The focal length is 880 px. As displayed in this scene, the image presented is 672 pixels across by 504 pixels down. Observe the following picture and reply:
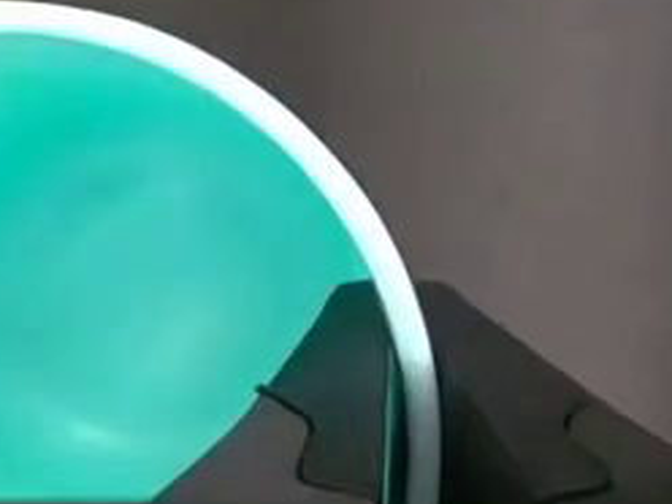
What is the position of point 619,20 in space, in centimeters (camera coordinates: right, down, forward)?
(9.6, -7.9, 29.5)

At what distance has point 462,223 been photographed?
0.276m

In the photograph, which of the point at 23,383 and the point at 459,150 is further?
the point at 459,150

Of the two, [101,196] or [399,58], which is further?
[399,58]

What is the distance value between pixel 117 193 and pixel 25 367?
0.108ft

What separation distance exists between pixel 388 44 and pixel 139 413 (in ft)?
0.615

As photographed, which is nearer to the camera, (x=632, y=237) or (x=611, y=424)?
(x=611, y=424)

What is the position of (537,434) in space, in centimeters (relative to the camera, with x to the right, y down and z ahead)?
(1.5, 1.4, 6.8)

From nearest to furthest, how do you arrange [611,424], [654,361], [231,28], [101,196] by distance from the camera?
[611,424] → [101,196] → [654,361] → [231,28]

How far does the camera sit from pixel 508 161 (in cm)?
28.1

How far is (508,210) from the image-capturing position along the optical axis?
276mm

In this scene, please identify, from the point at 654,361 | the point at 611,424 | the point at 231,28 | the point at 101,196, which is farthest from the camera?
the point at 231,28

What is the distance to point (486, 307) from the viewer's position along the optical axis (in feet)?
0.876

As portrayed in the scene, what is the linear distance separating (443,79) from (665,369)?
11.3 centimetres

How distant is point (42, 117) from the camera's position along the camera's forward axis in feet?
0.378

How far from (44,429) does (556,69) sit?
0.692ft

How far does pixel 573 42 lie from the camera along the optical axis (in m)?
0.293

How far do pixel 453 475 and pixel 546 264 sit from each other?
197mm

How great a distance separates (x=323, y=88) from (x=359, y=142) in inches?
0.93

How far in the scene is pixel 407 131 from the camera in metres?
0.286

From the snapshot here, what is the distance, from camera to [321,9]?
30.3 cm

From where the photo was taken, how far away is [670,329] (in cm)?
26.2

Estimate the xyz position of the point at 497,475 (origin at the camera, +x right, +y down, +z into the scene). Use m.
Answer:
(0.012, 0.017, 0.068)
